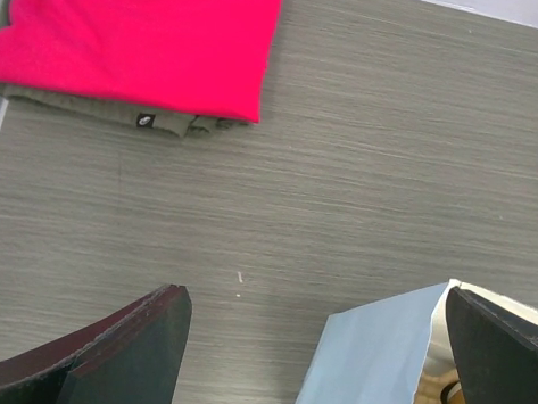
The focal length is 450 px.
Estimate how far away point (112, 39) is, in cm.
40.8
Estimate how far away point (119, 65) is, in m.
0.401
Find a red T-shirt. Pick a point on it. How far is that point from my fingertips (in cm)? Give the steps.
Where the fingertips would meet: pixel (317, 297), depth ~ 14.9 cm
Red T-shirt: pixel (181, 43), depth ~ 41.4 cm
Ahead = object depth - fingertip depth = 41.4 - 14.9 = 26.5 cm
Right of the fingertips ~ -13.3 cm
Down from the fingertips ~ -20.3 cm
Total distance = sqrt(ahead**2 + right**2 + down**2) = sqrt(26.5**2 + (-13.3)**2 + (-20.3)**2) = 35.9 cm
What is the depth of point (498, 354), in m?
0.106
